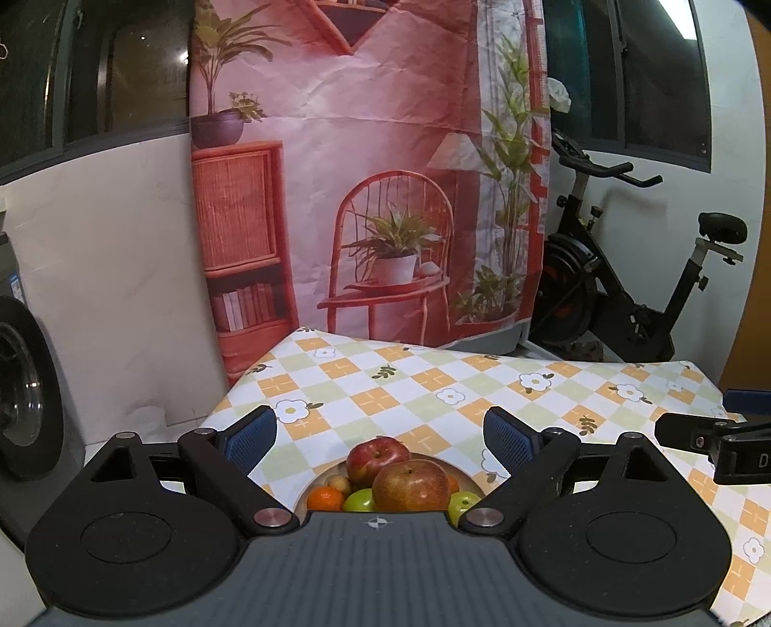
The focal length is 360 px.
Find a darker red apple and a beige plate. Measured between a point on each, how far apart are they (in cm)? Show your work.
Darker red apple: pixel (367, 458), depth ≈ 33.6 cm
Beige plate: pixel (467, 484), depth ≈ 34.2 cm
Difference in the image plane ≈ 10.8 cm
Depth difference = 34.2 - 33.6 = 0.6 cm
Distance = √(difference in the image plane² + depth difference²) = √(10.8² + 0.6²) = 10.8 cm
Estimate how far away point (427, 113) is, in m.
0.892
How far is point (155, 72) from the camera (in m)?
0.791
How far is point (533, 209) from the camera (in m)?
1.244
